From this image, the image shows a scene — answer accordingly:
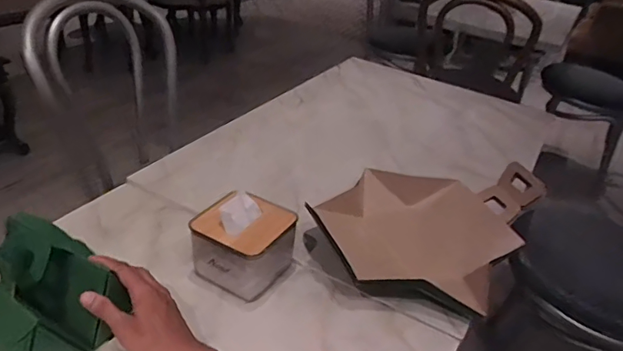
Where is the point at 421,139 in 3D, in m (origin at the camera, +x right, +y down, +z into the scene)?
(0.241, -0.078, 1.073)

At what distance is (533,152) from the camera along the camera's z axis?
1022mm

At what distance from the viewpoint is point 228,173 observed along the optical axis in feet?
2.927

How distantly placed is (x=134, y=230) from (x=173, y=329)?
0.820 ft

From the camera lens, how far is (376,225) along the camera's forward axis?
77.6 centimetres

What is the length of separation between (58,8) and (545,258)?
1212mm

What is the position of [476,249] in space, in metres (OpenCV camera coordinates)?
(0.258, 0.115, 0.756)

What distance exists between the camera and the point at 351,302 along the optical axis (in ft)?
2.117

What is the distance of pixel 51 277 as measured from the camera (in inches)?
21.91

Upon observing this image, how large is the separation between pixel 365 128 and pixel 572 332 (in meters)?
0.650

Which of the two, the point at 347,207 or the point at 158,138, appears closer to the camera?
the point at 347,207

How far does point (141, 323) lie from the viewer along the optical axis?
51.2 cm

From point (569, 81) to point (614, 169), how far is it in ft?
1.592

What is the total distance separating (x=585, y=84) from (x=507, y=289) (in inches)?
64.73

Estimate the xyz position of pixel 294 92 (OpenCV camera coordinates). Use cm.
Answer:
(-4.3, -20.3, 120.8)

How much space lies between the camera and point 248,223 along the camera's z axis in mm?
636

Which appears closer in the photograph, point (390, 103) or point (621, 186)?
point (390, 103)

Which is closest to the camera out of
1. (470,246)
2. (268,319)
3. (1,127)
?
(268,319)

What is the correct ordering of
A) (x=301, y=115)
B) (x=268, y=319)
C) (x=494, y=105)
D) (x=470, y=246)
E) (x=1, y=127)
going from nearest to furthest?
(x=268, y=319) → (x=470, y=246) → (x=301, y=115) → (x=494, y=105) → (x=1, y=127)

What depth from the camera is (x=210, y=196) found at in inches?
32.37

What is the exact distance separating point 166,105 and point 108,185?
0.862ft

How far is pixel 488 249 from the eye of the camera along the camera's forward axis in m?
0.749

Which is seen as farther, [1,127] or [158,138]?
[1,127]
